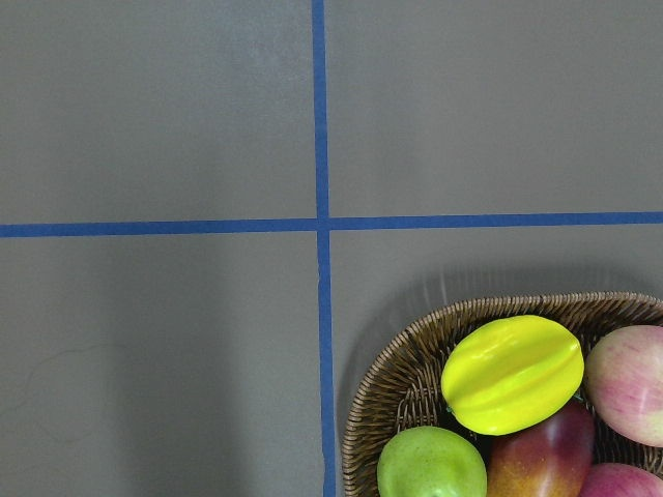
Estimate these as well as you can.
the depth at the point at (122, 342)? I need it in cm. Close to 36.7 centimetres.
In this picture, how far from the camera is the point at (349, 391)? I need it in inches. The point at (349, 391) sits about 15.0 inches away.
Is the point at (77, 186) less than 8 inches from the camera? no
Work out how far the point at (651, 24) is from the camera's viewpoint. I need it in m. Maybe 0.406 metres.
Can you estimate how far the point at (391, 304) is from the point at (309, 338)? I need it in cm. Around 7.1 centimetres.
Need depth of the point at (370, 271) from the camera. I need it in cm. 38.3 centimetres or so.
